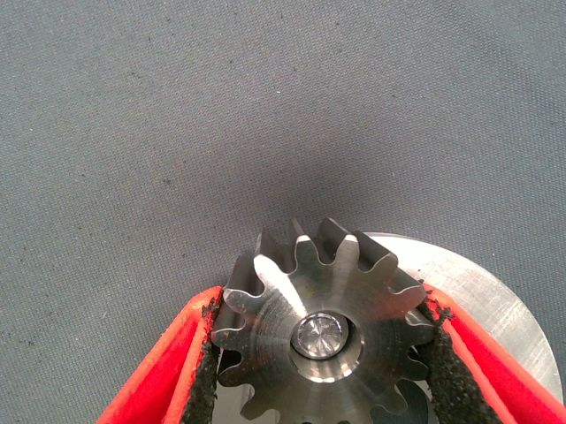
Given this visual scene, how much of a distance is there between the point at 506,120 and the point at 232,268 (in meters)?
0.10

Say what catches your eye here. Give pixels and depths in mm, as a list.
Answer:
- pin (321, 338): 76 mm
- round silver plate (481, 295): 108 mm
- larger gear (274, 322): 73 mm

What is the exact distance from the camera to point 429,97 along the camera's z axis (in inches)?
4.17

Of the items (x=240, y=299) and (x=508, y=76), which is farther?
(x=508, y=76)

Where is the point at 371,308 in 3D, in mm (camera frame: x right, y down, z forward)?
(18, 22, 74)

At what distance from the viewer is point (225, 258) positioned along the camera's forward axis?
0.11 meters

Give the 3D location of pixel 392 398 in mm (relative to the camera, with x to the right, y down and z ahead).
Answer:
(24, 44, 77)

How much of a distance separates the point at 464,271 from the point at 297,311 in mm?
64

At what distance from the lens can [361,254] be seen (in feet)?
0.26

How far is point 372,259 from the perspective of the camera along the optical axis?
0.242 feet

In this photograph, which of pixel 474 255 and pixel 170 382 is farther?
pixel 474 255

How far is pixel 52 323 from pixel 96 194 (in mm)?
45

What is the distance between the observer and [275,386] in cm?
7.4

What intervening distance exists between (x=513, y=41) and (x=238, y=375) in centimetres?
12.4

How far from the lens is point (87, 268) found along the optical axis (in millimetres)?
106

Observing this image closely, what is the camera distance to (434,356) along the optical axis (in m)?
0.08

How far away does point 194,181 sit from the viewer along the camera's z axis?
105mm
